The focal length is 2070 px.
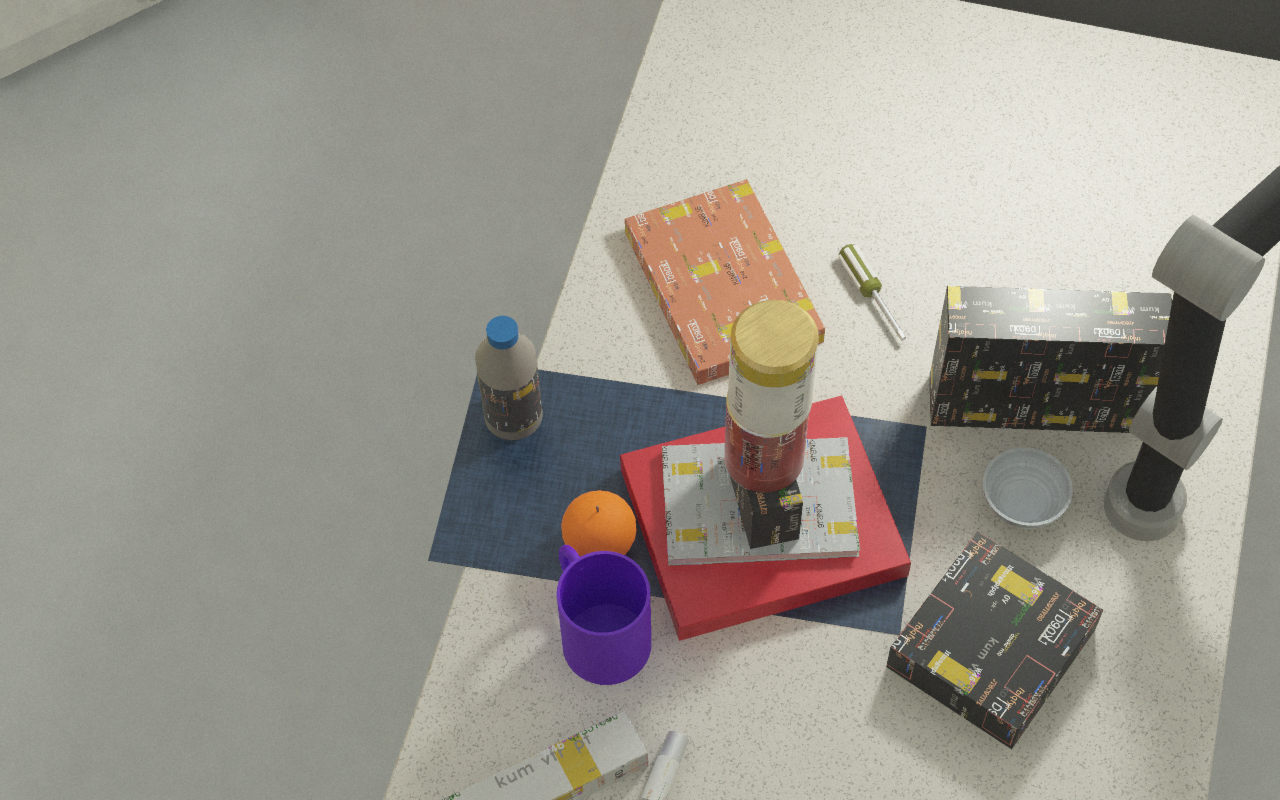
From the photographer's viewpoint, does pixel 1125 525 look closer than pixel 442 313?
Yes

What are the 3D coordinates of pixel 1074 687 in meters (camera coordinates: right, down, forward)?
(0.406, 0.268, 1.933)

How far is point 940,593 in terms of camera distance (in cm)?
193.4

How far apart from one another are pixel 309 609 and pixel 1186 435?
4.252ft

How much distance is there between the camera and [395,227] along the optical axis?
3048 mm

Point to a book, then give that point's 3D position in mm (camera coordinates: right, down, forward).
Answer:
(718,518), at (75, 113, 1981)

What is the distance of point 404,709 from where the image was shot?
265.3 centimetres

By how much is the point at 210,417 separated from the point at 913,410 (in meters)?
1.181

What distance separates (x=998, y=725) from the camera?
1881 millimetres

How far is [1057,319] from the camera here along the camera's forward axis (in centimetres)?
195.0

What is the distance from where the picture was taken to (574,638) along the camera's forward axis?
73.82 inches

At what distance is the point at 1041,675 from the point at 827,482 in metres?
0.276

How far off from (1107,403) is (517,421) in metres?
0.580

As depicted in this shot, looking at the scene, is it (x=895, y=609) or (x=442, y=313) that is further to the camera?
(x=442, y=313)

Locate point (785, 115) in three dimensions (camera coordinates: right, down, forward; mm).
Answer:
(161, -315, 2291)

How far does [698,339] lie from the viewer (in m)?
2.107

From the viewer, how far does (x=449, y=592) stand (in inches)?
107.80

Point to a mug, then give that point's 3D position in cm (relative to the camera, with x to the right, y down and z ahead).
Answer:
(603, 607), at (-3.5, 19.8, 197.9)

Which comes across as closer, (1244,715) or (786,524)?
(786,524)
